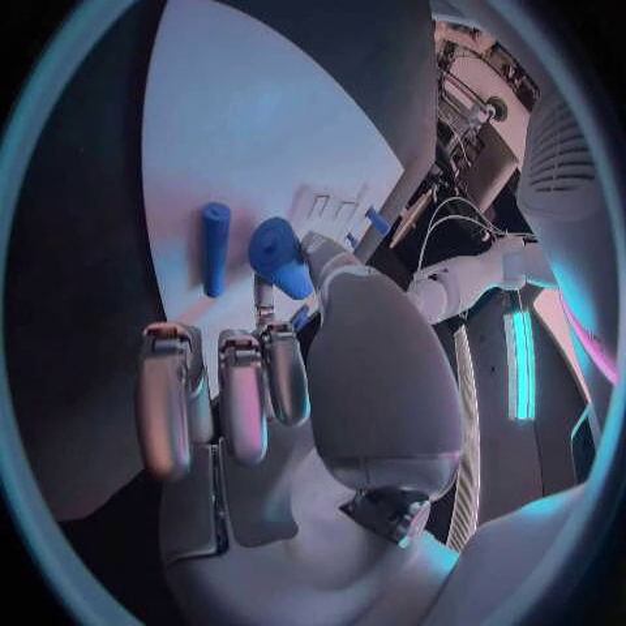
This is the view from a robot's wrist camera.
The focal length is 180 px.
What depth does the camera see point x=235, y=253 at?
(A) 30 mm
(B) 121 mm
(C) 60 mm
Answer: B
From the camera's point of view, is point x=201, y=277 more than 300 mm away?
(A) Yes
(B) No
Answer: B
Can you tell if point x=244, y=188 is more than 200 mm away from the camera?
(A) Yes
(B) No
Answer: B
